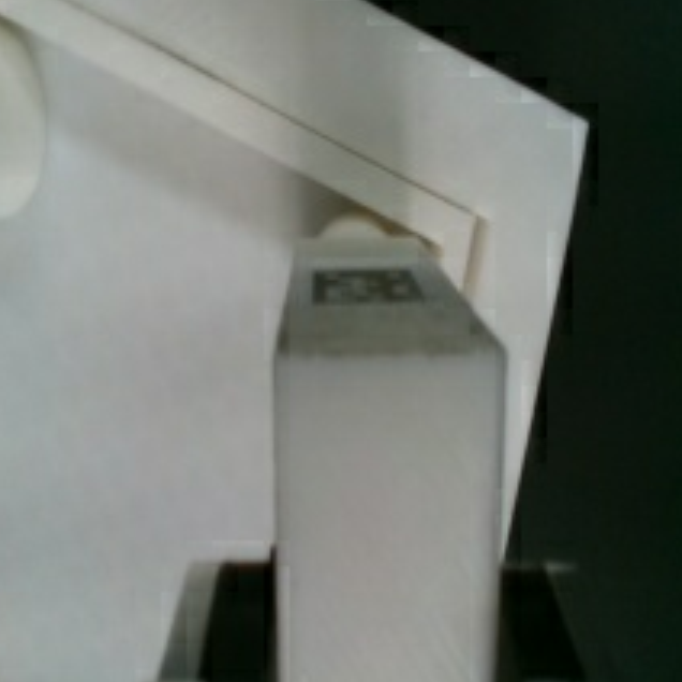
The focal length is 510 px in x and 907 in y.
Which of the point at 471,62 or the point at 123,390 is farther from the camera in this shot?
the point at 123,390

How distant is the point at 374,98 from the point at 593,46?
0.072 m

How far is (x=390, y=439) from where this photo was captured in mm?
65

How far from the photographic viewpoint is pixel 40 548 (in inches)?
6.64

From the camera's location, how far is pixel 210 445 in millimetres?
164

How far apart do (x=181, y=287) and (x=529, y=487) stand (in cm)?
11.6

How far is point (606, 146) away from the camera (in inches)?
5.97

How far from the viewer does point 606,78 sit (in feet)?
0.491

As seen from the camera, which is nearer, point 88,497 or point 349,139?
point 349,139

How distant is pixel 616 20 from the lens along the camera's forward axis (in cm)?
14.8

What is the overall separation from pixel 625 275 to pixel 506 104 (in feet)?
0.196

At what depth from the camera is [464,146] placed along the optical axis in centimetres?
12.6

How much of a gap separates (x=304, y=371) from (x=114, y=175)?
116 millimetres

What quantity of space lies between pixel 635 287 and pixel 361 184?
9.1 centimetres

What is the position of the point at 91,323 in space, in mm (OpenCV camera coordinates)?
(-78, -3, 161)

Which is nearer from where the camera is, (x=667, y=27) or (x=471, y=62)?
(x=471, y=62)

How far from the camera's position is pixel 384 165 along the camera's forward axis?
0.418ft

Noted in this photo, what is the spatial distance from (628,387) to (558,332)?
25 millimetres

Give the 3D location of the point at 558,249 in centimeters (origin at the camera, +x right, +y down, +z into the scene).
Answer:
(5.5, -1.3, 12.8)

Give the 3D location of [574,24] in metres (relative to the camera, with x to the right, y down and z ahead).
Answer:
(0.068, -0.052, 0.148)

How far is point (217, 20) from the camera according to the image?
0.125m
